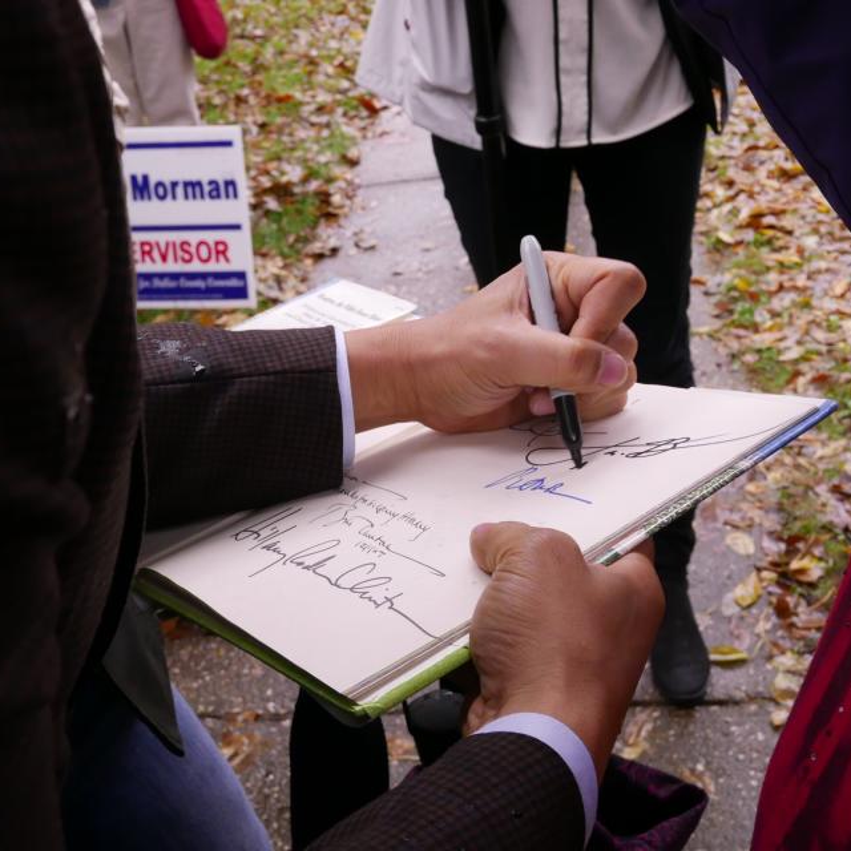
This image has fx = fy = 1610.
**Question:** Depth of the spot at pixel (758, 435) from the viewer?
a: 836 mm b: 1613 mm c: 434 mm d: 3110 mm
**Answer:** a

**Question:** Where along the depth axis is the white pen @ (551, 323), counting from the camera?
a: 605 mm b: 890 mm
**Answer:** b

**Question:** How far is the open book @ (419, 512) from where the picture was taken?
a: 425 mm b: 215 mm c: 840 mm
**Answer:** c

